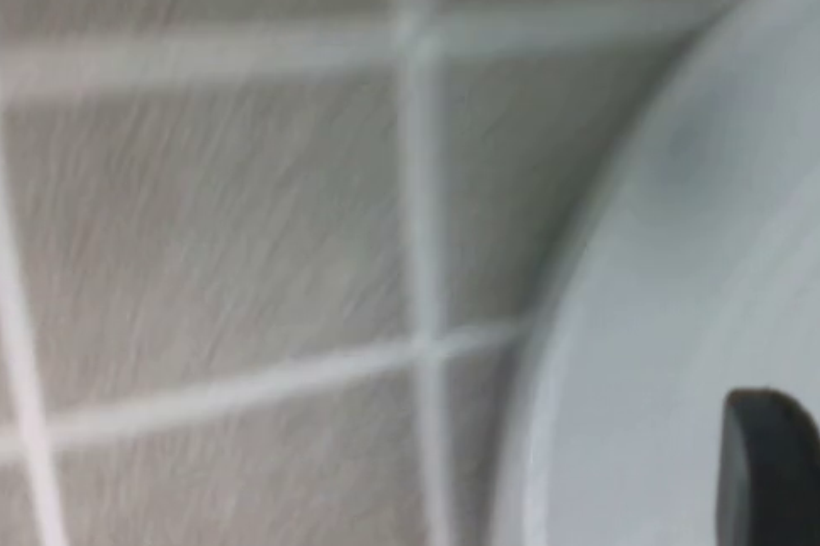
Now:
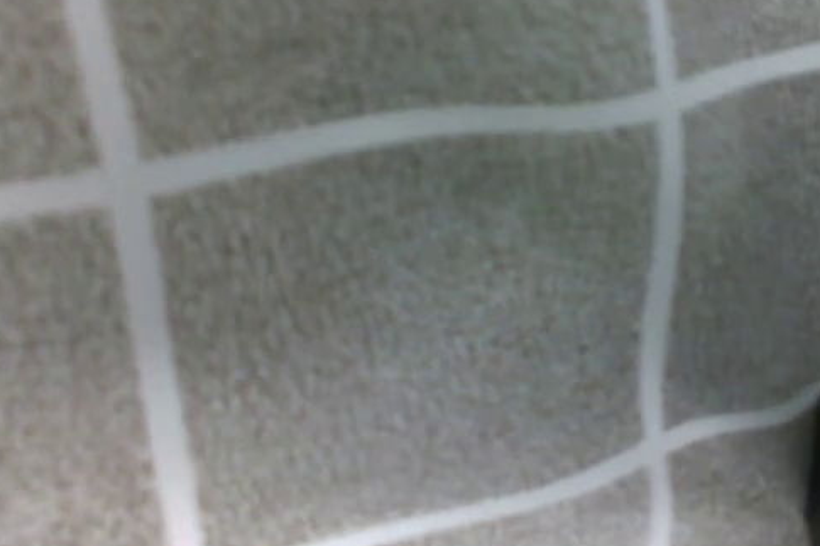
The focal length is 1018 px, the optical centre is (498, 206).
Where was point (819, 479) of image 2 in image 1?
on the gripper
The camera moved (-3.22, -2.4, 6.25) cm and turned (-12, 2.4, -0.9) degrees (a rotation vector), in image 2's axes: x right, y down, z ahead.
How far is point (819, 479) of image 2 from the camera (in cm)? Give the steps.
In image 1: it moves with the camera, so can't triangulate
Depth by eye ≈ 10.8 cm
